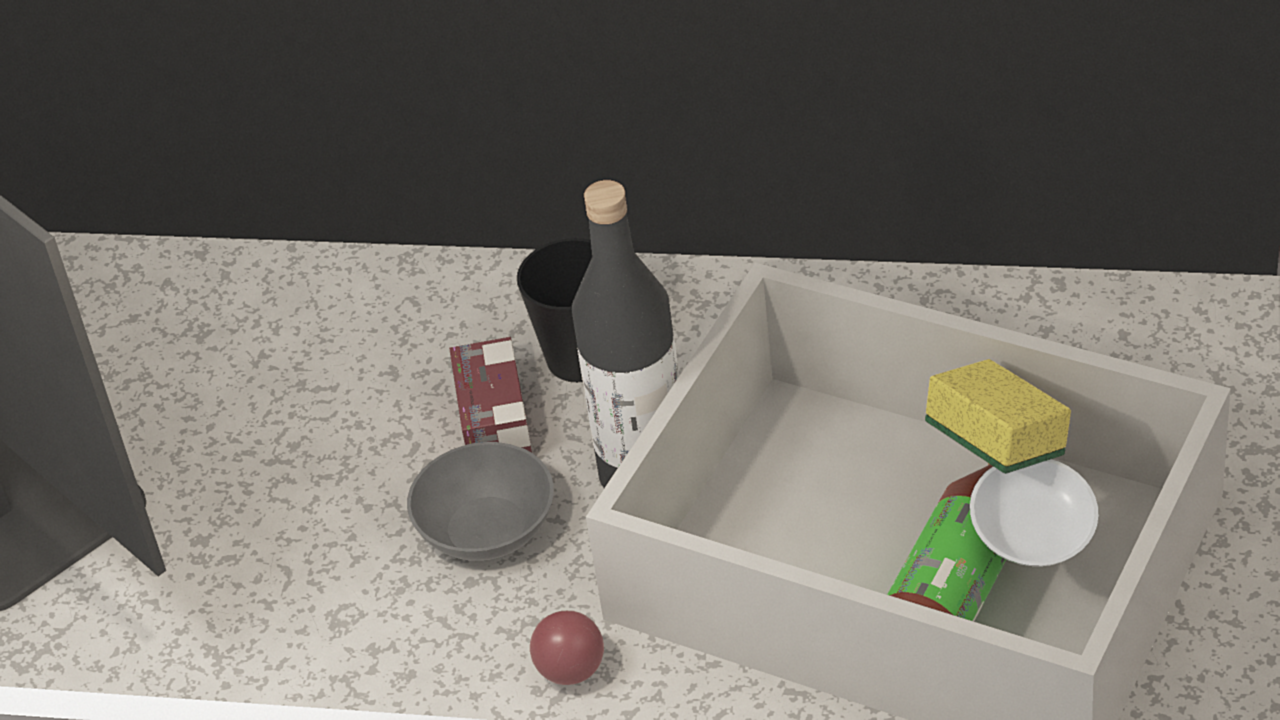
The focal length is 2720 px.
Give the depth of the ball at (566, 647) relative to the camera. 2.05 m
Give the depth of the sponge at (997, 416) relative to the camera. 2.05 m
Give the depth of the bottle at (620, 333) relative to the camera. 2.08 m
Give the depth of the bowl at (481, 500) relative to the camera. 2.22 m
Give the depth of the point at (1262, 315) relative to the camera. 2.29 m
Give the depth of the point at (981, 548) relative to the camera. 2.06 m
